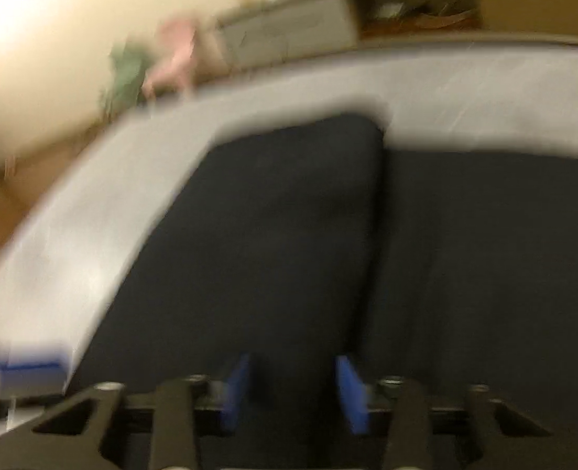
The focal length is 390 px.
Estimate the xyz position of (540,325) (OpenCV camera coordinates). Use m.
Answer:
(0.110, 0.037, 0.142)

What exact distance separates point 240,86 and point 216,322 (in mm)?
382

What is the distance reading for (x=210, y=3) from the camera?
6.287 ft

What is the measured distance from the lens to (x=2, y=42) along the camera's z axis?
243.0 cm

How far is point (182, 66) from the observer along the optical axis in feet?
6.953

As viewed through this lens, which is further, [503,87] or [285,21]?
[285,21]

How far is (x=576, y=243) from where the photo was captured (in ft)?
0.545

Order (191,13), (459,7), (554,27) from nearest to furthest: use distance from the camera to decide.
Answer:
(554,27) < (459,7) < (191,13)

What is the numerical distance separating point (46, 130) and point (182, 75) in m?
1.904

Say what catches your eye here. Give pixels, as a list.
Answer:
- cloth (474, 284)

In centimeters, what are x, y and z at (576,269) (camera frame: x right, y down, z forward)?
(14.4, 1.4, 15.8)

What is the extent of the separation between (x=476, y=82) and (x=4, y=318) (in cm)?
50.1

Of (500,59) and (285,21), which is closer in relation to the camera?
(500,59)

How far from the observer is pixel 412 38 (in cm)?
136.4

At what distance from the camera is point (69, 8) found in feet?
6.918

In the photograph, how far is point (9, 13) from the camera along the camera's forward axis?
7.200 feet

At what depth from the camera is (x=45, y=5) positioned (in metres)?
2.112

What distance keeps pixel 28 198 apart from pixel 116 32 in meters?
1.265
